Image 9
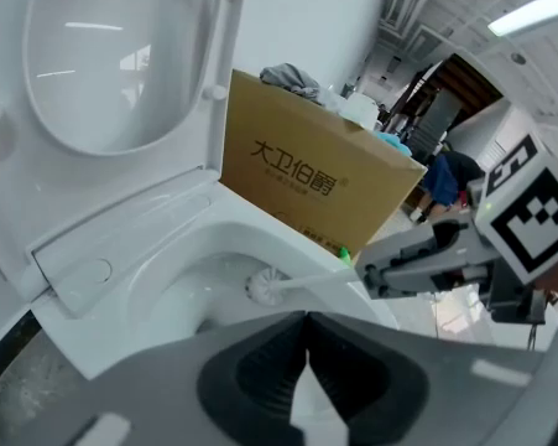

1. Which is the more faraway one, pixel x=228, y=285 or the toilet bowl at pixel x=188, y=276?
Pixel x=228, y=285
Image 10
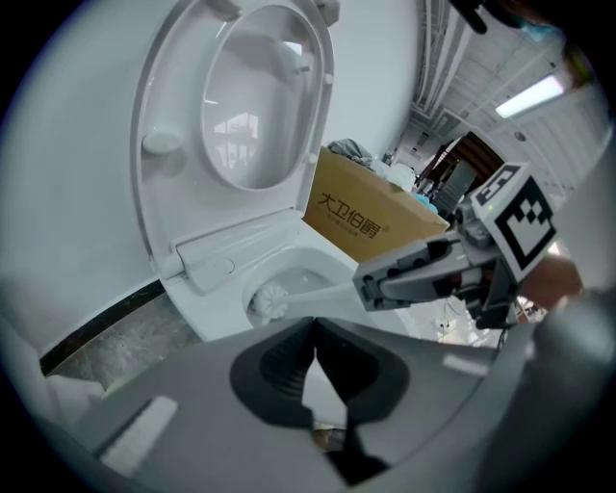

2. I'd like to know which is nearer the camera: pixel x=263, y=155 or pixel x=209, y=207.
Pixel x=209, y=207
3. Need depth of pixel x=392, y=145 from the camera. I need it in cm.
289.2 cm
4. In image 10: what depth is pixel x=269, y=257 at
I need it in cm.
29.9 cm
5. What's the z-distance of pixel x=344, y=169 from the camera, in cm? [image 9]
60.3 cm
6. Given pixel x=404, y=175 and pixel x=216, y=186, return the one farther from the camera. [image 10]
Pixel x=404, y=175
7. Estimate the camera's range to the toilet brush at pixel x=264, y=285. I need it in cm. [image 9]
39.3 cm
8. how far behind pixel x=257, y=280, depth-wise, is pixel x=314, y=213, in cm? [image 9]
33.1 cm
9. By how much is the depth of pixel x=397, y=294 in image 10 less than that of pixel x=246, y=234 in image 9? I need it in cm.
21.6 cm
